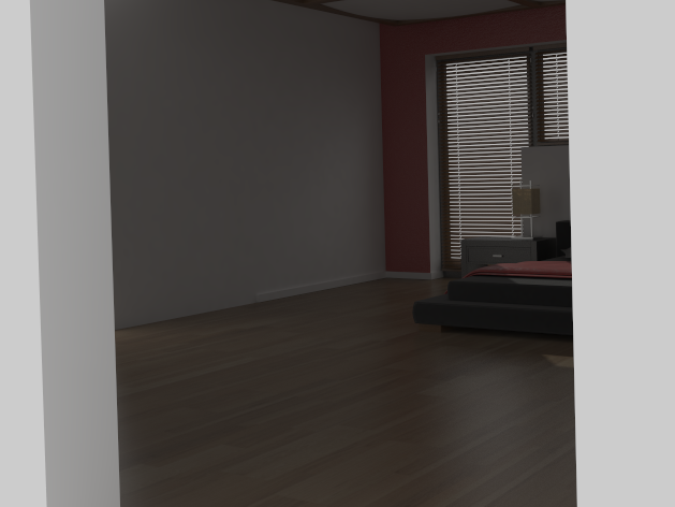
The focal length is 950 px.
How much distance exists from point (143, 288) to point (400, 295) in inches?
85.6

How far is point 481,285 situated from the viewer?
5.93 metres

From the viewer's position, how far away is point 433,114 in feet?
29.2

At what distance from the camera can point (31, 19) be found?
202cm

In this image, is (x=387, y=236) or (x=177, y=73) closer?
(x=177, y=73)

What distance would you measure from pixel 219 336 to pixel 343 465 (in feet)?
9.44

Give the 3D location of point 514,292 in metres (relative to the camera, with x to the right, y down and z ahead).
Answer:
(1.08, 0.24, 5.80)

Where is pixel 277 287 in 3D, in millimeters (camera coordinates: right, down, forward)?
(-492, 275, 7894)

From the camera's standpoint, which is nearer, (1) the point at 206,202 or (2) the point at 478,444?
(2) the point at 478,444

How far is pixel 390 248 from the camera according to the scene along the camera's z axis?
9.17 m

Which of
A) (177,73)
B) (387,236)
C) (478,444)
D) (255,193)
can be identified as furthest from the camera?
(387,236)

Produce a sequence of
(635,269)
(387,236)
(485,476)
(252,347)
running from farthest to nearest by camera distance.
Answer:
(387,236)
(252,347)
(485,476)
(635,269)

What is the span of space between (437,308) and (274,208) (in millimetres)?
2311

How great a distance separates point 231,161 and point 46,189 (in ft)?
17.6

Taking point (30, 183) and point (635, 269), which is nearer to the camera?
point (635, 269)

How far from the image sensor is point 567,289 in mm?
5600

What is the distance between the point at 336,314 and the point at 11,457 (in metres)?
4.80

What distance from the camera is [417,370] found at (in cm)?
488

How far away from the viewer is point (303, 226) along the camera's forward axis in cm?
815

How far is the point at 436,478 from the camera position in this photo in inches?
125

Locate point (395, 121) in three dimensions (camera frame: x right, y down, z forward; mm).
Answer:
(553, -1254, 9005)

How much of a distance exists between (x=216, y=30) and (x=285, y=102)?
3.16 feet

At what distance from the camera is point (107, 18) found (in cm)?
637
